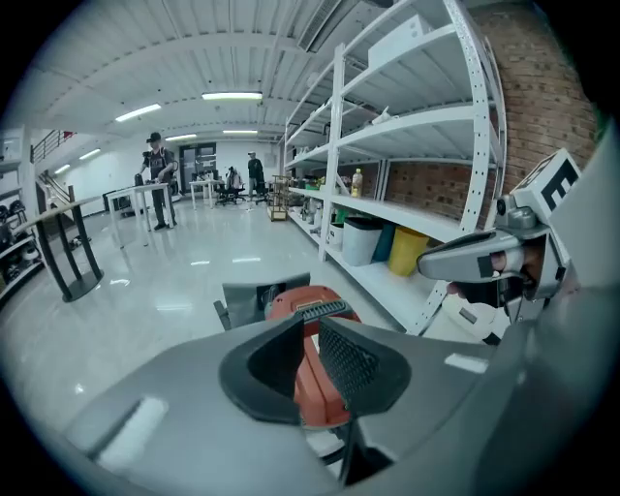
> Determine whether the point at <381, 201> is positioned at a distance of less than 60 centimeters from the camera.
no
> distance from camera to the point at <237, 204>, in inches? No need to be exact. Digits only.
168
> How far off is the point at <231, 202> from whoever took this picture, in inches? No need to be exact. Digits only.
180
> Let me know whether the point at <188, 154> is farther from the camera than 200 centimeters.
yes
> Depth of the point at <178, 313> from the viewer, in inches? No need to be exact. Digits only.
26
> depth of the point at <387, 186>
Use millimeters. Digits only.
1295
